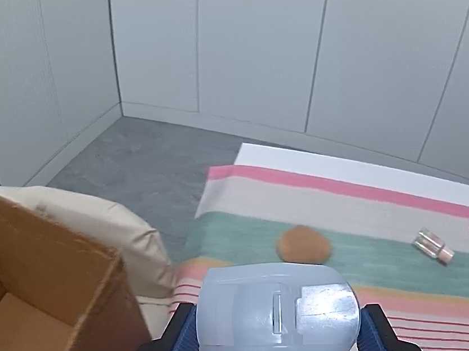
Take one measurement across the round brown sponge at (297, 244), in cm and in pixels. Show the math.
Real span: about 7.1 cm
Edge pixels: (276, 244), (331, 244)
Span in pixels = 331 - 276 = 55 px
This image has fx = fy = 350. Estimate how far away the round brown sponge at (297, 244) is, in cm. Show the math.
Distance from the camera = focal length * real span / span in pixels = 350 * 7.1 / 55 = 45.2 cm
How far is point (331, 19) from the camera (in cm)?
100.5
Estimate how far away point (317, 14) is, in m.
1.005
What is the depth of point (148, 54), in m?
1.263
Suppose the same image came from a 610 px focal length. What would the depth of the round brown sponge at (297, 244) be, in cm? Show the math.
Distance from the camera = focal length * real span / span in pixels = 610 * 7.1 / 55 = 78.7 cm
